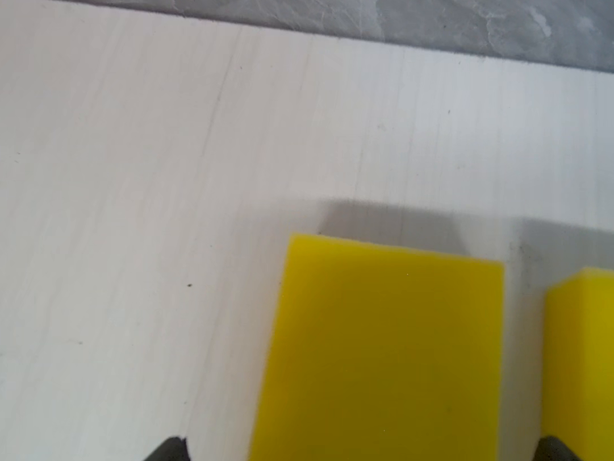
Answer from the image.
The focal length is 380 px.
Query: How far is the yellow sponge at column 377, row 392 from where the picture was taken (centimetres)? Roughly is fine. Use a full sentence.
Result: From where the picture was taken, the yellow sponge at column 377, row 392 is about 11 centimetres away.
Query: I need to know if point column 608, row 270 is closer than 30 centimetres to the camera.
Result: yes
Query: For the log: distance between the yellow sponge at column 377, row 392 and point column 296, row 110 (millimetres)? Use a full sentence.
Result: Measured point to point, the yellow sponge at column 377, row 392 and point column 296, row 110 are 117 millimetres apart.
